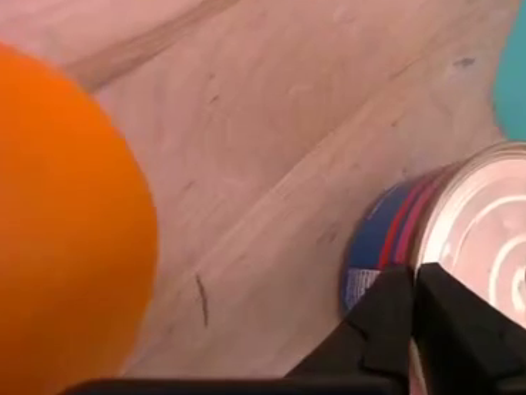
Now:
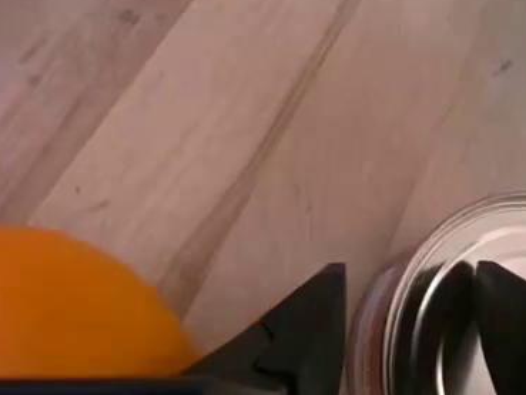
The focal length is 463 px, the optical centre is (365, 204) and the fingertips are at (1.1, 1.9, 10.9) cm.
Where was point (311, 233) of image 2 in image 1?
[206, 126]
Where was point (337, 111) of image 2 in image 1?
[287, 20]
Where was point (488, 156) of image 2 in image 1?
[419, 133]
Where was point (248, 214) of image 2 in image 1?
[145, 73]
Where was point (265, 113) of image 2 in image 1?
out of view
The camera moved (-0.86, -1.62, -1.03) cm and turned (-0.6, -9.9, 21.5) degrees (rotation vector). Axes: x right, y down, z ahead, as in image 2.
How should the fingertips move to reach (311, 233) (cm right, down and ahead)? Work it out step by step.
In image 1: (206, 126)
Lens distortion: small
Corrected for the turn = (206, 126) rotated by (0.6, 9.9, -21.5) degrees = (272, 171)
Disparity in y = 171 - 233 = -62 px
Pixels from centre = 171 - 204 = -33 px
Depth = (focal length · move down - pixels from centre · move ahead) / disparity = (463 · (-1.62) - (-33) · (-1.03)) / (-62) = (-750.06 - 33.99) / (-62) = -784.05 / (-62) = 12.6 cm
Right of the camera = (x - centre x) · depth / focal length = (311 - 365) · 12.6 / 463 = -1.5 cm
Down from the camera = (y - centre y) · depth / focal length = (233 - 204) · 12.6 / 463 = 0.8 cm
From the fingertips = (right, down, depth) - fingertips = (-1.5, 0.8, 12.6) - (1.1, 1.9, 10.9) = (-2.6, -1.1, 1.7) cm
Is that point where the fingertips would close? no
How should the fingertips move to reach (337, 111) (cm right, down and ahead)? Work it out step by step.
In image 1: (287, 20)
Lens distortion: small
Corrected for the turn = (287, 20) rotated by (0.6, 9.9, -21.5) degrees = (305, 45)
Disparity in y = 45 - 111 = -66 px
Pixels from centre = 45 - 204 = -159 px
Depth = (focal length · move down - pixels from centre · move ahead) / disparity = (463 · (-1.62) - (-159) · (-1.03)) / (-66) = (-750.06 - 163.77) / (-66) = -913.83 / (-66) = 13.8 cm
Right of the camera = (x - centre x) · depth / focal length = (337 - 365) · 13.8 / 463 = -0.8 cm
Down from the camera = (y - centre y) · depth / focal length = (111 - 204) · 13.8 / 463 = -2.8 cm
From the fingertips = (right, down, depth) - fingertips = (-0.8, -2.8, 13.8) - (1.1, 1.9, 10.9) = (-1.9, -4.7, 2.9) cm
Is that point where the fingertips would close? no
